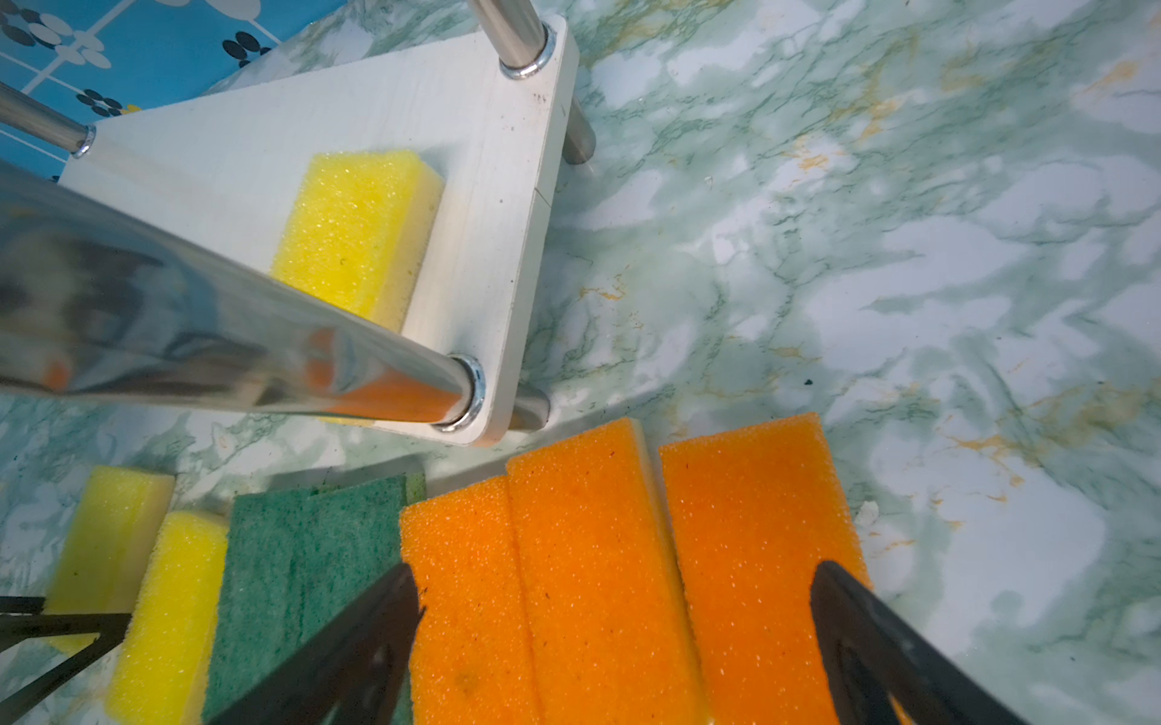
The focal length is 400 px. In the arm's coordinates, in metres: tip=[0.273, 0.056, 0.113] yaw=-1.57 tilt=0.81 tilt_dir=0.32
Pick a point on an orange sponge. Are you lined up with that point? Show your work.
Orange sponge: pixel (759, 512)
Going straight down, the gripper lands at: (670, 536)
Offset right in the picture ≈ 0.036 m
Offset up in the picture ≈ 0.010 m
Picture right, in the arm's axes = (cos(yaw), sin(yaw)) = (cos(-1.57), sin(-1.57)) = (0.001, -1.000)
Picture up, in the arm's axes = (-sin(yaw), cos(yaw)) = (1.000, 0.001)
Move = offset right * picture right + offset up * picture up = 0.036 * (0.001, -1.000) + 0.010 * (1.000, 0.001) = (0.010, -0.036) m
Goal = tip + move = (0.273, 0.056) + (0.010, -0.036) = (0.283, 0.020) m
Distance to move = sqrt(0.010^2 + (-0.036)^2) = 0.037 m
Lined up (within 0.02 m)? 0.037 >= 0.02, so no
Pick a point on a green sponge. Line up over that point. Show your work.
Green sponge: pixel (312, 547)
Going straight down, the gripper lands at: (670, 536)
Offset right in the picture ≈ -0.209 m
Offset up in the picture ≈ -0.012 m
Picture right, in the arm's axes = (cos(yaw), sin(yaw)) = (cos(-1.57), sin(-1.57)) = (0.001, -1.000)
Picture up, in the arm's axes = (-sin(yaw), cos(yaw)) = (1.000, 0.001)
Move = offset right * picture right + offset up * picture up = -0.209 * (0.001, -1.000) + (-0.012) * (1.000, 0.001) = (-0.012, 0.209) m
Goal = tip + move = (0.273, 0.056) + (-0.012, 0.209) = (0.261, 0.265) m
Distance to move = sqrt((-0.012)^2 + 0.209^2) = 0.209 m
Lined up already (within 0.02 m)? 0.209 >= 0.02, so no
